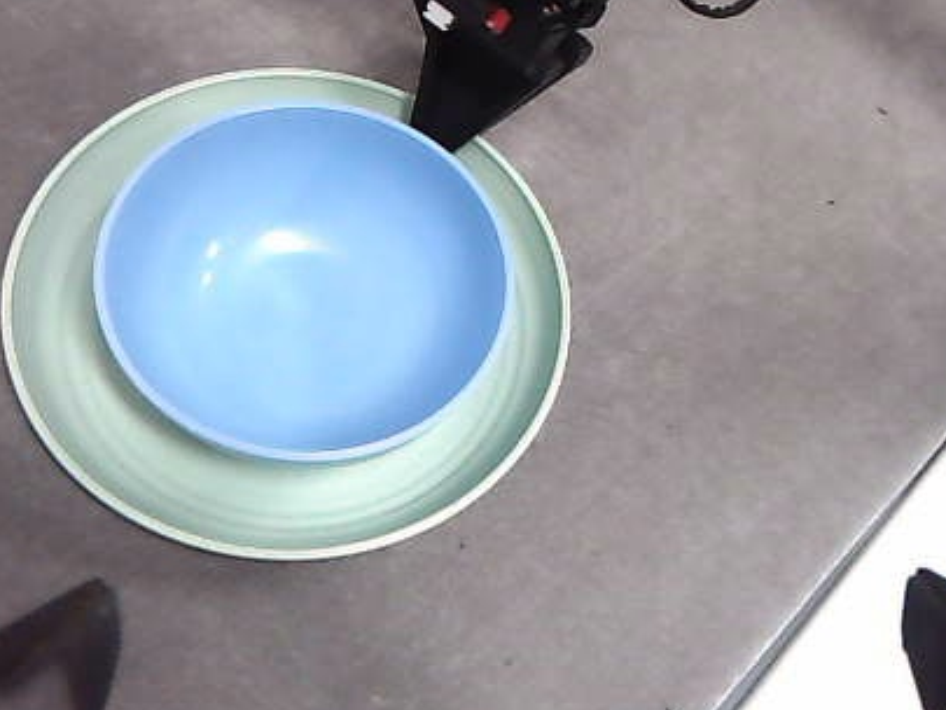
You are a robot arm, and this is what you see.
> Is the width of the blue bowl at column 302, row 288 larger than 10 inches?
No.
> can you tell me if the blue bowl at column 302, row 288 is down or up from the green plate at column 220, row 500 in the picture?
up
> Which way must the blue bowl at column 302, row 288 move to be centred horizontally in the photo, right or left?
right
